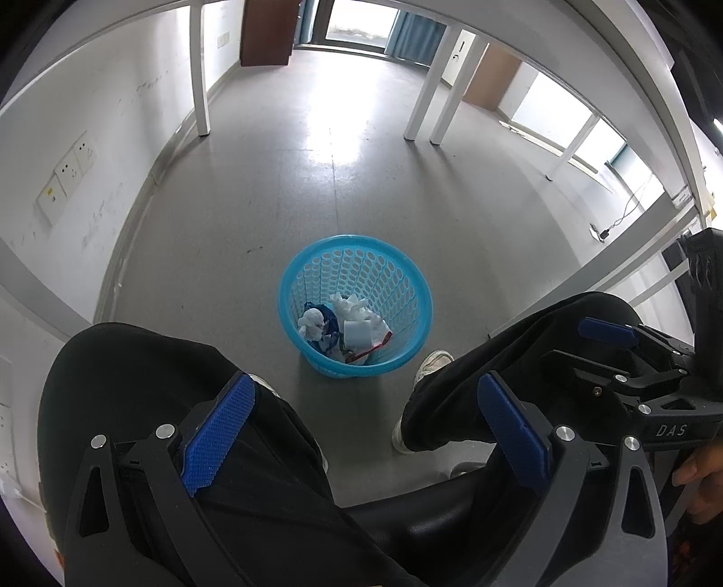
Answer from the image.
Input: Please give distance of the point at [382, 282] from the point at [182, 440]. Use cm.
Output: Around 52.5 centimetres, point to point.
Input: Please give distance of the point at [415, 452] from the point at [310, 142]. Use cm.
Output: Around 116.3 centimetres, point to point.
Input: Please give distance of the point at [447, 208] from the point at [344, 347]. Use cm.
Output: Around 70.7 centimetres, point to point.
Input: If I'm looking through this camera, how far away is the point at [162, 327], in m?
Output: The point at [162, 327] sits about 0.566 metres away.
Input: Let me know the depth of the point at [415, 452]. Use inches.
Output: The depth is 22.5 inches.
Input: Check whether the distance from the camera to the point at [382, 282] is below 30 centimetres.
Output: Nope.
